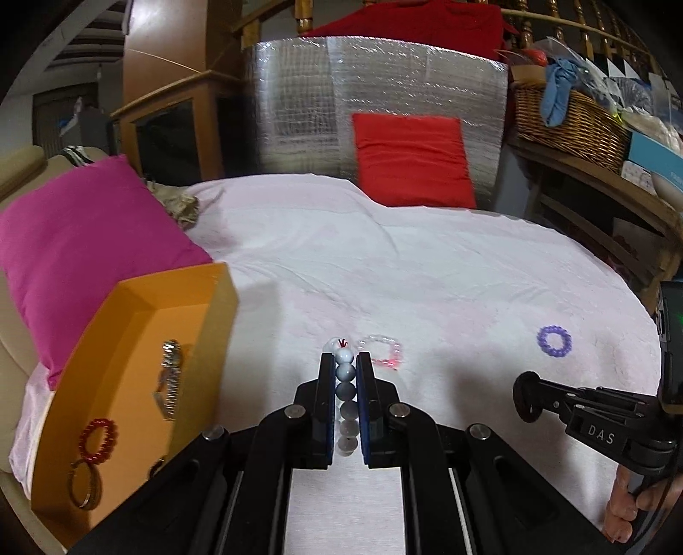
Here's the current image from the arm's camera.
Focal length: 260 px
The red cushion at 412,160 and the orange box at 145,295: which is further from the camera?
red cushion
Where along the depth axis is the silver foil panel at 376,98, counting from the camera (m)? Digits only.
0.760
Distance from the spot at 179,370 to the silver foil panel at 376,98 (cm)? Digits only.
99.9
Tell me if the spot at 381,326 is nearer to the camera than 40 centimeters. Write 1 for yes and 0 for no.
1
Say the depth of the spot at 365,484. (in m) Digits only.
0.162
